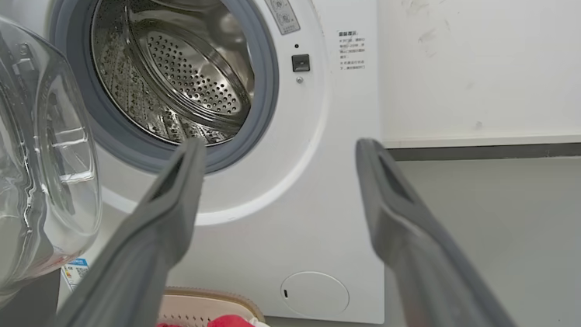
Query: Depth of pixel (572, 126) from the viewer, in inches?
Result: 41.4 in
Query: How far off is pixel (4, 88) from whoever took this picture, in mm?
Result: 333 mm
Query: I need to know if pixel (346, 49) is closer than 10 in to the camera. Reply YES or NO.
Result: NO
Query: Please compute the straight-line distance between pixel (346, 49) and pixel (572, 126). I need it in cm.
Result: 92.4 cm
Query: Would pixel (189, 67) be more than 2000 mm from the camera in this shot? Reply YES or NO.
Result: NO
